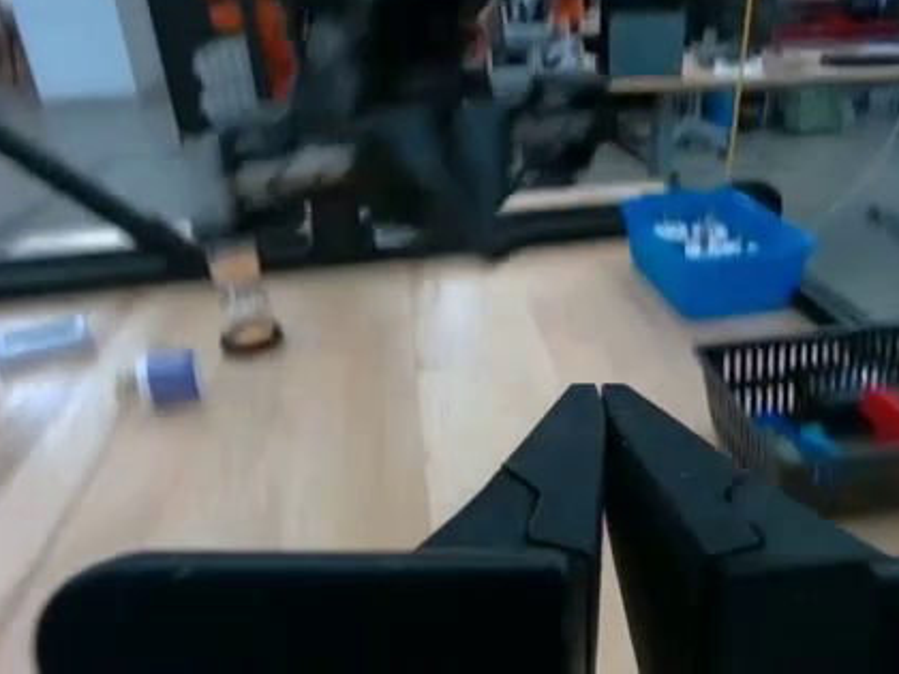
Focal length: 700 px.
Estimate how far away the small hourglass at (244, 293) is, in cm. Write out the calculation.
Actual size ≈ 8.5 cm
Edge pixels: (236, 239), (253, 351)
Size in the image = sqrt((253 - 236)^2 + (351 - 239)^2) = 113 px
Depth = focal length * actual size / size in the image = 700 * 8.5 / 113 = 52.7 cm
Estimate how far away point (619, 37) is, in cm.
204.7
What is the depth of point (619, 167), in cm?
364.3
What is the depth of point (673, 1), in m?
2.034
